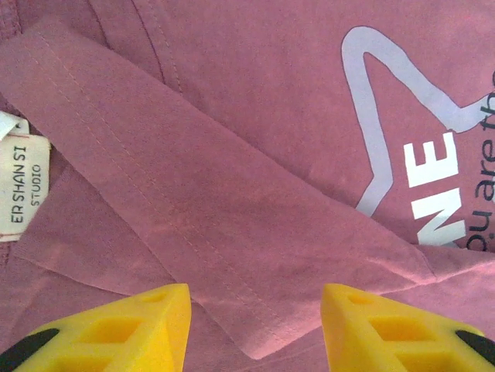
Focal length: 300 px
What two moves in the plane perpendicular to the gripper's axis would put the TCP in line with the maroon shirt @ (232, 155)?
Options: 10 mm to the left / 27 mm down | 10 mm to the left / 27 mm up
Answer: 10 mm to the left / 27 mm up
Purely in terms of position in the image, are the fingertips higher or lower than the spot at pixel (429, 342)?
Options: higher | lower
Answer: higher
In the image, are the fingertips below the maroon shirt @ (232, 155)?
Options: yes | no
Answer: yes
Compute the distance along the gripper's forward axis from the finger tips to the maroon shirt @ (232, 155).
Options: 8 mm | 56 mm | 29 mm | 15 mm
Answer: 56 mm
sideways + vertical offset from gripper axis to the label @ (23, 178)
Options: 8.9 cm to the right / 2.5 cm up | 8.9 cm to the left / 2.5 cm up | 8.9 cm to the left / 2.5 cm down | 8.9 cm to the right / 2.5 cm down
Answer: 8.9 cm to the left / 2.5 cm up
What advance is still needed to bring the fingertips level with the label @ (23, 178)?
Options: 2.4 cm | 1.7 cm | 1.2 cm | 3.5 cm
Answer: 3.5 cm
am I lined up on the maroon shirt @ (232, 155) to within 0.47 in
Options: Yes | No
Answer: No
